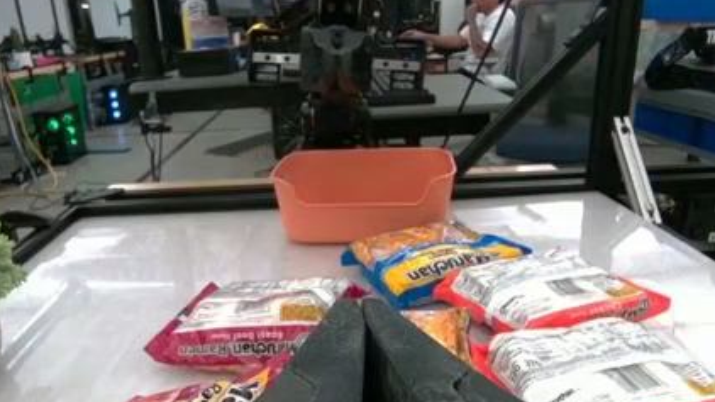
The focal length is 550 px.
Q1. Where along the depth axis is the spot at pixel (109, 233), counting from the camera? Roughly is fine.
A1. 68cm

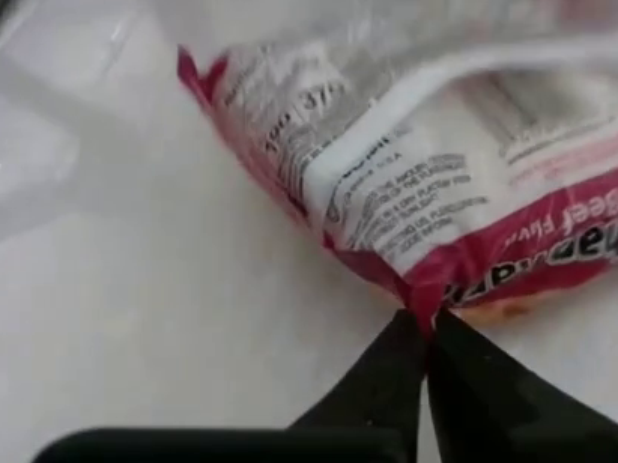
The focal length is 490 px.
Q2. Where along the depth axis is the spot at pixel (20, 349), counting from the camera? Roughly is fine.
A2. 15cm

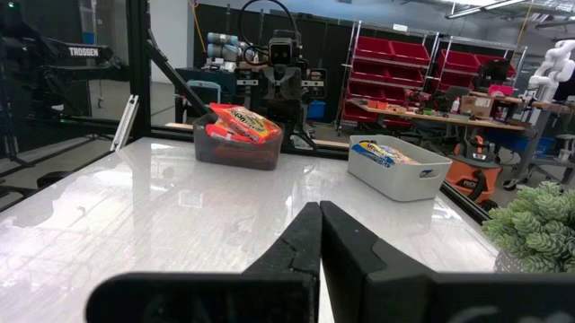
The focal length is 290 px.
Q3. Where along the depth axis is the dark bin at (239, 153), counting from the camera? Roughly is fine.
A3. 61cm

